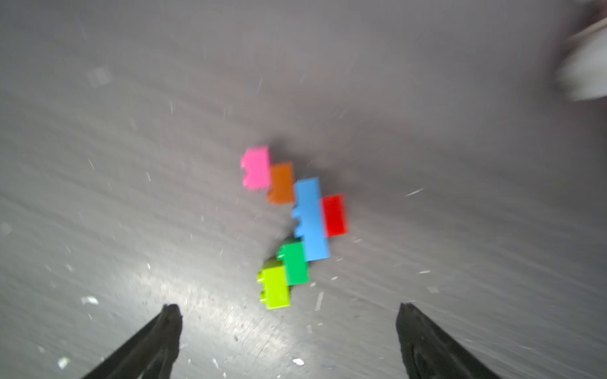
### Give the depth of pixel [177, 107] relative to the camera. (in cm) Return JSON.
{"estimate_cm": 22.7}

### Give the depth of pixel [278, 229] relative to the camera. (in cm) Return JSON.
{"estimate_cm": 21.8}

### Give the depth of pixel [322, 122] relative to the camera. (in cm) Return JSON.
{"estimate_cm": 22.5}

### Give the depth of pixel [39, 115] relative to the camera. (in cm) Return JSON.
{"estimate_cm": 22.7}

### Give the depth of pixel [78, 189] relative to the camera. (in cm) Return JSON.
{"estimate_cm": 22.1}

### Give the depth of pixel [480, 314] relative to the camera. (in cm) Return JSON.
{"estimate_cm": 21.1}

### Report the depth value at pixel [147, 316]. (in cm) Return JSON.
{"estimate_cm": 21.2}

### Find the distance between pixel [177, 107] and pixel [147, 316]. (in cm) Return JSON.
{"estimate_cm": 19.8}

